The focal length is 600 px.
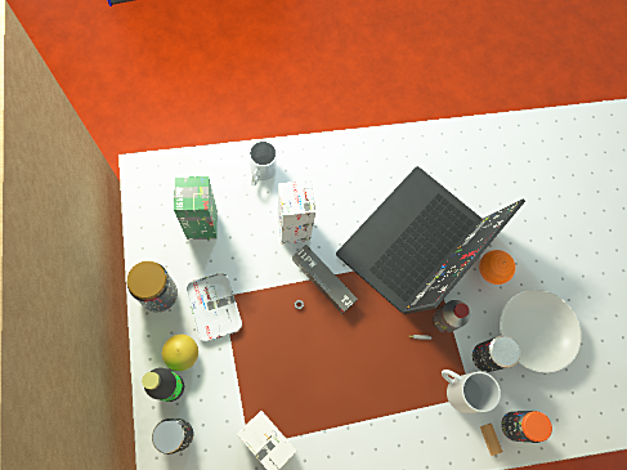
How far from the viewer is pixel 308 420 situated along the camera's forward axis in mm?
1300

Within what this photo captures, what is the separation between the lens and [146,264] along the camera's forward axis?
1225 millimetres

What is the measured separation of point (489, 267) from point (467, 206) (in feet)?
0.571

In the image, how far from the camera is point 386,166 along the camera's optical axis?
149.1cm

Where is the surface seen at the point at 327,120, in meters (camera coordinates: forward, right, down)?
(2.360, 0.056, -0.453)

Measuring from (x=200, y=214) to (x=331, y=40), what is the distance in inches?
58.52

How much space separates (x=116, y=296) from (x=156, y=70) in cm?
125.5

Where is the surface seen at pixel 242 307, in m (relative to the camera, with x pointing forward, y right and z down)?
(1.363, -0.161, 0.164)

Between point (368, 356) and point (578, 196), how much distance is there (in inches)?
26.27

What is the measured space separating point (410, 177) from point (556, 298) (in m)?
0.437

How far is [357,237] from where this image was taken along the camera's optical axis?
141.8 centimetres

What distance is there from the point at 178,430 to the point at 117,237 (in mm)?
578

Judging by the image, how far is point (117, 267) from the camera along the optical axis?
1.481 m

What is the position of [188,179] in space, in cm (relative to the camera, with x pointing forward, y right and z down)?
(122.6, -25.7, -11.4)

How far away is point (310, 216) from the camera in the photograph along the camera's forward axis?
1249 millimetres

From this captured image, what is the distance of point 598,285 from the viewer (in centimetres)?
143.6

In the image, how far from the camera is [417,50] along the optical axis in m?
2.484

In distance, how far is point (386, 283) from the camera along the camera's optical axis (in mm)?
1388
